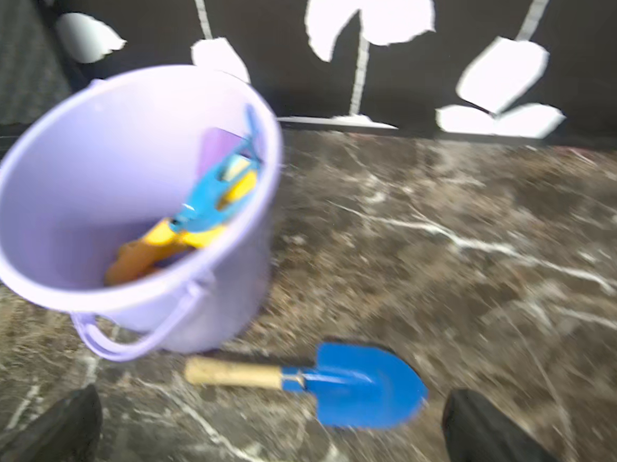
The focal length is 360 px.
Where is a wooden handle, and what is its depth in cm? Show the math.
Position in the image: (204, 370)
Edges: (185, 370), (280, 375)
Size in the image = sqrt((280 - 185)^2 + (375 - 370)^2) = 95 px
Real size: about 8.6 cm
Distance from the camera = focal length * real size / size in the image = 360 * 8.6 / 95 = 32.6 cm
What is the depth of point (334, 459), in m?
0.289
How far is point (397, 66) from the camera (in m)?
0.450
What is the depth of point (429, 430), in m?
0.293
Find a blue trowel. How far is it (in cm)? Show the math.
Position in the image: (369, 390)
Edges: (185, 368), (427, 394)
Size in the image = sqrt((427 - 185)^2 + (394 - 368)^2) = 243 px
Real size: about 21.3 cm
Distance from the camera = focal length * real size / size in the image = 360 * 21.3 / 243 = 31.6 cm
